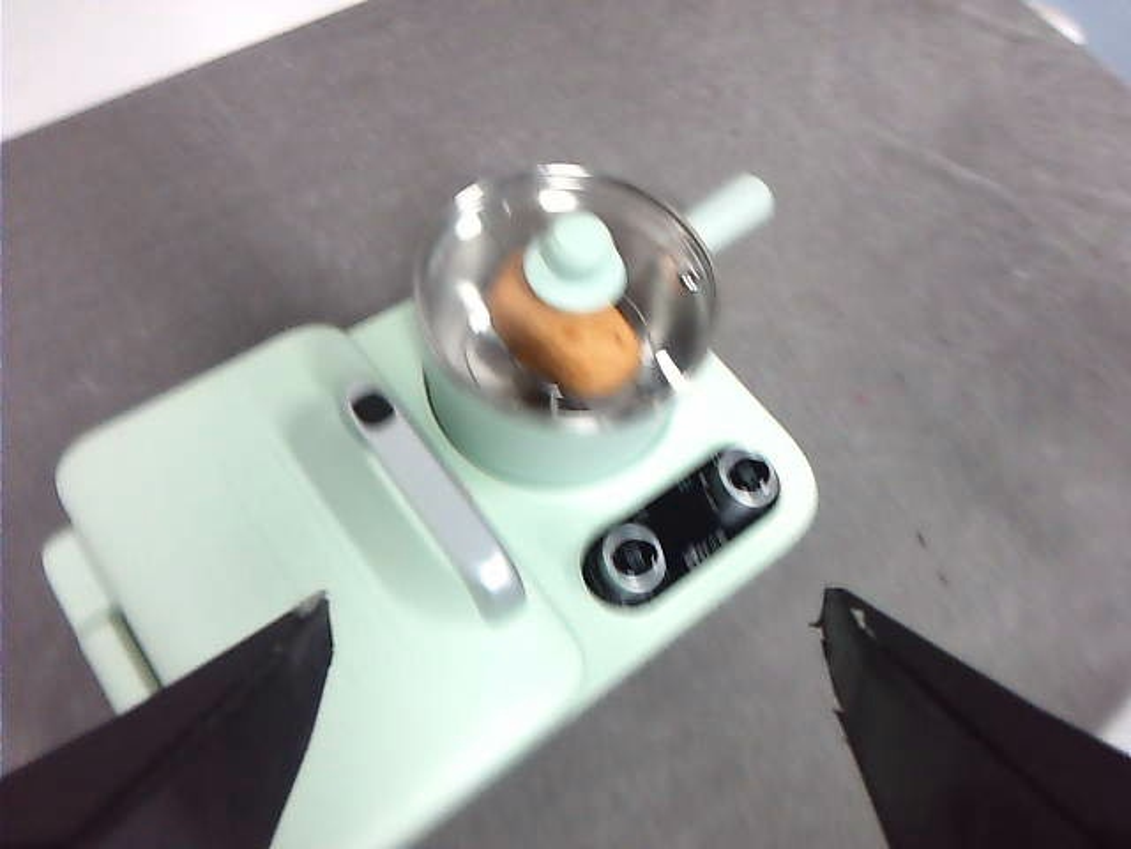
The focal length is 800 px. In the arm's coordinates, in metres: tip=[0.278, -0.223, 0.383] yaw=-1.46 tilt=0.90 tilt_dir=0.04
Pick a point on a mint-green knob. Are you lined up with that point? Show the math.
Mint-green knob: at (575, 266)
Spot straight below the gripper: (529, 826)
Gap right in the image ≈ 0.011 m
Gap up in the image ≈ 0.218 m
Image right, in the arm's axes = (cos(yaw), sin(yaw)) = (cos(-1.46), sin(-1.46)) = (0.111, -0.994)
Image up, in the arm's axes = (-sin(yaw), cos(yaw)) = (0.994, 0.111)
Move = gap right × image right + gap up × image up = 0.011 × (0.111, -0.994) + 0.218 × (0.994, 0.111) = (0.218, 0.013) m
Goal = tip + move = (0.278, -0.223) + (0.218, 0.013) = (0.496, -0.210) m
Length of the move = √(0.218² + 0.013²) = 0.218 m
Lined up (within 0.02 m)? 0.218 ≥ 0.02, so no
